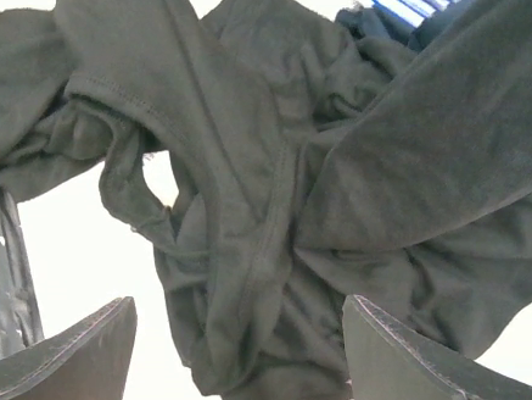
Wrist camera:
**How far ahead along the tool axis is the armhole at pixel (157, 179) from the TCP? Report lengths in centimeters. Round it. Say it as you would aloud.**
Nineteen centimetres

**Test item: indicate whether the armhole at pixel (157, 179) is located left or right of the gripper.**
Left

